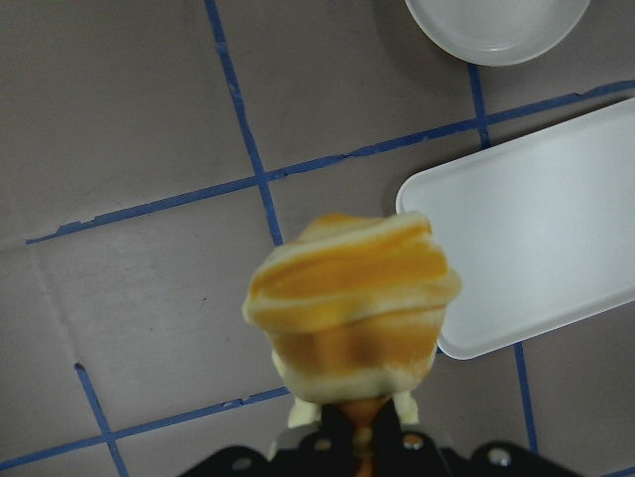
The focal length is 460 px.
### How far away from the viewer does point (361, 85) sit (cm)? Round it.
47

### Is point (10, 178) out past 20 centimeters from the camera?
yep

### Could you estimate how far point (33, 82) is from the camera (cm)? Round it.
44

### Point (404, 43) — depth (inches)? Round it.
18

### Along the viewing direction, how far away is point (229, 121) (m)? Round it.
0.46

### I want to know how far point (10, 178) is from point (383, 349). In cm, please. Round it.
48

